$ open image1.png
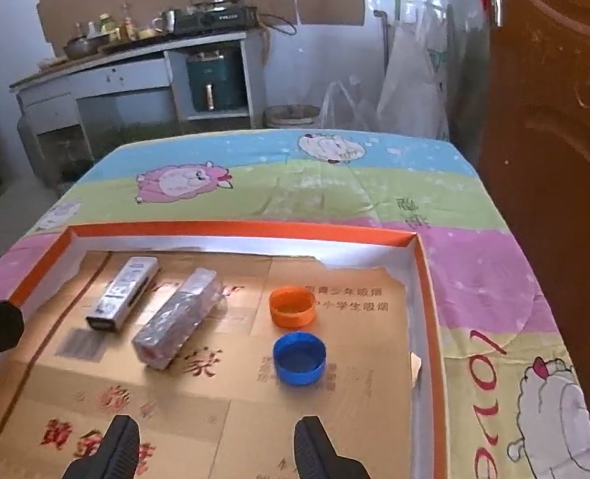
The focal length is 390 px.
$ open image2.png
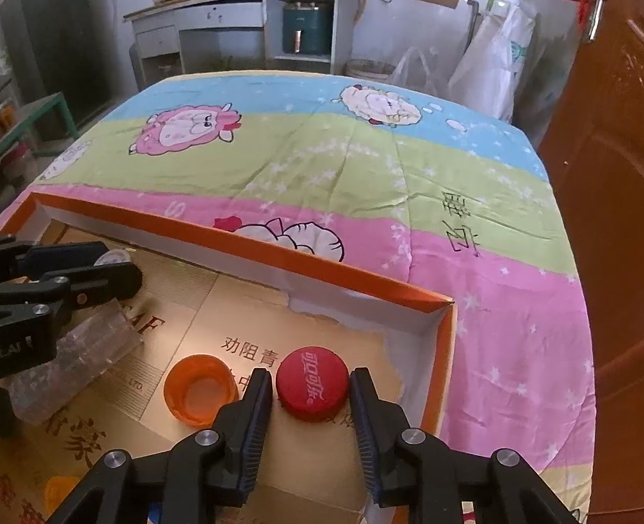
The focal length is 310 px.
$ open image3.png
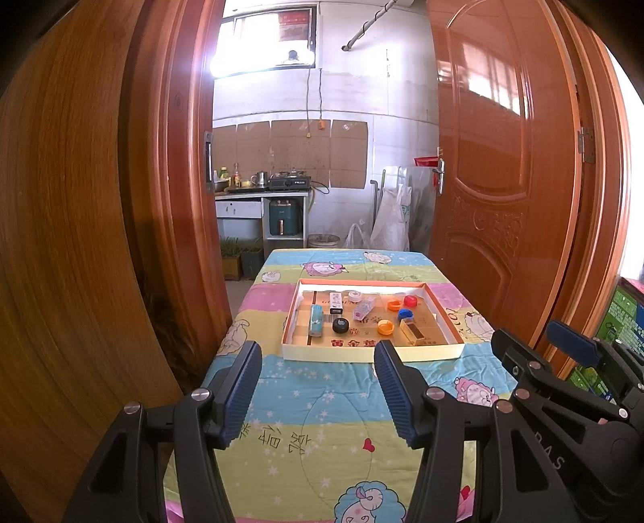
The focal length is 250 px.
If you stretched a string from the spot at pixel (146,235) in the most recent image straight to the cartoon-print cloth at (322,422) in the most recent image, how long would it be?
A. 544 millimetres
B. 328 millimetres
B. 328 millimetres
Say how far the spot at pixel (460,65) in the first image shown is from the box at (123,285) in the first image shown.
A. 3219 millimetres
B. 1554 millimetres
B. 1554 millimetres
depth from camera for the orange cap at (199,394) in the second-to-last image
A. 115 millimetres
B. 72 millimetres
A. 115 millimetres
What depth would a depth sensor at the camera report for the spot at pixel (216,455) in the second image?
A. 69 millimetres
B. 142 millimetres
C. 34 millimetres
A. 69 millimetres
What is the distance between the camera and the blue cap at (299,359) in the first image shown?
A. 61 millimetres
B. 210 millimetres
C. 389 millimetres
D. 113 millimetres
B. 210 millimetres
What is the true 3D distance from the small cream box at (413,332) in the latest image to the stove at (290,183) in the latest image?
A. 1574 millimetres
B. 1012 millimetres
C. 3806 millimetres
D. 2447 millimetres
A. 1574 millimetres
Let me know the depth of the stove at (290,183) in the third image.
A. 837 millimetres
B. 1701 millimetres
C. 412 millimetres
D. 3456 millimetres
B. 1701 millimetres
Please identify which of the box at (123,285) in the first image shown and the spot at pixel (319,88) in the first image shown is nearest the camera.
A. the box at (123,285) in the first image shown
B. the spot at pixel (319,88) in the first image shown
A. the box at (123,285) in the first image shown
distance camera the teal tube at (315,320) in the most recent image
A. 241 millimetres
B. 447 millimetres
B. 447 millimetres
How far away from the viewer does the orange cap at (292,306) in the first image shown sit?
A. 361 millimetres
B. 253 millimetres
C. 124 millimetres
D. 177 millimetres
B. 253 millimetres
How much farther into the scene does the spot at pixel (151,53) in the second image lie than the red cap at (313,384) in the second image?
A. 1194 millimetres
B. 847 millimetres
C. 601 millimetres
A. 1194 millimetres
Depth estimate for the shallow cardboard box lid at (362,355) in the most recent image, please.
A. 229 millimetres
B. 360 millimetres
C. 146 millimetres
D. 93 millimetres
B. 360 millimetres
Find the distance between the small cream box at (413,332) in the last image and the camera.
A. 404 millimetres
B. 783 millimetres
A. 404 millimetres
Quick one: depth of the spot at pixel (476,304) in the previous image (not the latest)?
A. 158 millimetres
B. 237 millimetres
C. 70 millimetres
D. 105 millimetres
A. 158 millimetres
